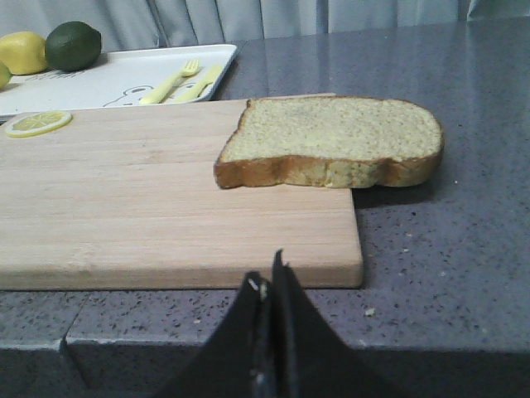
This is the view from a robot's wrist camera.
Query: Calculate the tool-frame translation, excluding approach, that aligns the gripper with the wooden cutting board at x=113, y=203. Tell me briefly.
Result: Shift 0.098 m to the left and 0.028 m down.
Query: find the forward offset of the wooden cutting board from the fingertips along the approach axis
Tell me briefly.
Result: About 0.139 m, forward only.
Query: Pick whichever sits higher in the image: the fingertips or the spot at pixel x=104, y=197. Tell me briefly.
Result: In the image, the spot at pixel x=104, y=197 appears higher than the fingertips.
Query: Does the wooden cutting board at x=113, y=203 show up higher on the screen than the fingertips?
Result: Yes.
